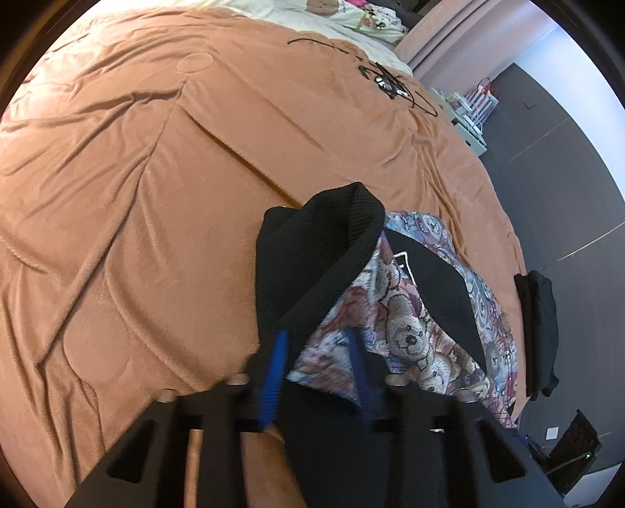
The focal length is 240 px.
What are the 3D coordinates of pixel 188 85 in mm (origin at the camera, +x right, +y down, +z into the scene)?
(-149, -219, 192)

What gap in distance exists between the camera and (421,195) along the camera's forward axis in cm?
31.1

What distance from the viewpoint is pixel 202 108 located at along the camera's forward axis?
0.629 ft

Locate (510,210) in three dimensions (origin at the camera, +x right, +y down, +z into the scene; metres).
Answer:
(1.158, -0.358, 1.039)

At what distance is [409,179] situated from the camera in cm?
31.3

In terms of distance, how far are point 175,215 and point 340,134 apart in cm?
22.9

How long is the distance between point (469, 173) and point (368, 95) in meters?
0.284

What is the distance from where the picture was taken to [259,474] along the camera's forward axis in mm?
113

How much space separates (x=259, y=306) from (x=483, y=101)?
175.3cm

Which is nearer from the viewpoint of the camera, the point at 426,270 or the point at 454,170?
the point at 426,270

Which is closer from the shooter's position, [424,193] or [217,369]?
[217,369]

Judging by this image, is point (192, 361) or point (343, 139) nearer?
point (192, 361)

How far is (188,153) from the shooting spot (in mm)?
171

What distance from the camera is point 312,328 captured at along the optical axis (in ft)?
0.355

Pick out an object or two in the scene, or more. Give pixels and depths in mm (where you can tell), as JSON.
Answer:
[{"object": "orange bedspread", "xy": [157, 196], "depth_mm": 148}, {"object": "folded black garment", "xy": [541, 332]}]

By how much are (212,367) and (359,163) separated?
266 millimetres

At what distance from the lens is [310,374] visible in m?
0.109

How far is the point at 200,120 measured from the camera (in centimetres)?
18.6
